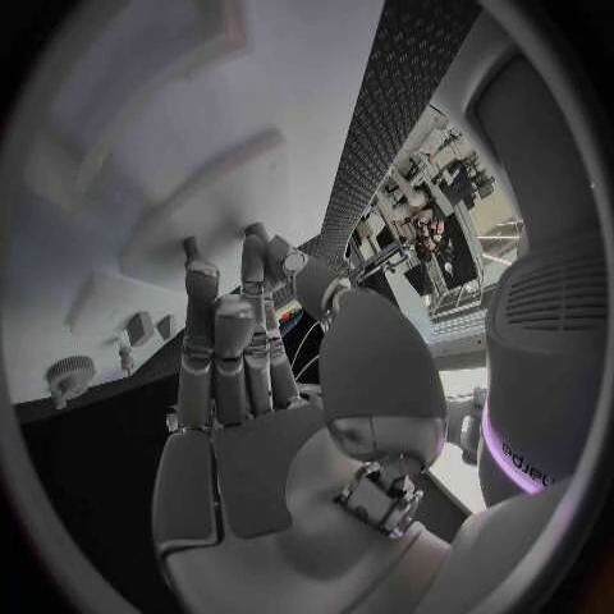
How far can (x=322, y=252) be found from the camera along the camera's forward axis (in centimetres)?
34.2

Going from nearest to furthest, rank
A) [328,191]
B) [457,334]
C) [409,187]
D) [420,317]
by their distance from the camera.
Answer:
1. [328,191]
2. [409,187]
3. [457,334]
4. [420,317]

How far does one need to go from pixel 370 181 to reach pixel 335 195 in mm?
58

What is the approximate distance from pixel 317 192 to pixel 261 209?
59 millimetres

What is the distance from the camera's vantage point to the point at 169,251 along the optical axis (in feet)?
0.295

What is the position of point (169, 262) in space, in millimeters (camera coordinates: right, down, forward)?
(-93, -25, 97)

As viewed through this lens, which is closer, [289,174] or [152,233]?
[152,233]

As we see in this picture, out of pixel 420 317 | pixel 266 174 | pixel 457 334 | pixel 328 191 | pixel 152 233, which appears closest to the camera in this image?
pixel 152 233

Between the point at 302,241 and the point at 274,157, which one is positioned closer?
the point at 274,157

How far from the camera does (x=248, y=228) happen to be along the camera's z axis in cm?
12.8

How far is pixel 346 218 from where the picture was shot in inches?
10.03

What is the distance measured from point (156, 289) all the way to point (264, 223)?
102mm

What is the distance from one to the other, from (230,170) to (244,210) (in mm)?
34

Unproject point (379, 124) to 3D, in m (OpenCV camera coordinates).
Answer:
(0.064, -0.123, 0.105)

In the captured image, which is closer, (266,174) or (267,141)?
(267,141)

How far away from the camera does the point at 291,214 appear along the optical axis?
153 millimetres

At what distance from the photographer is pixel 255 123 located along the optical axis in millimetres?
62

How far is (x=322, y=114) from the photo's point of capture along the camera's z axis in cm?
7.5

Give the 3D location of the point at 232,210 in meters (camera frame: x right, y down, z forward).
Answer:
(-0.047, -0.052, 0.102)

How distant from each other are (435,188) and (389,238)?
3.882 feet

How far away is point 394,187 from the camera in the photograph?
72.53 inches

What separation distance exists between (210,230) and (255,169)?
4.5 cm

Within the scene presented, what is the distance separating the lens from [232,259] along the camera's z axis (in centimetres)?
15.1
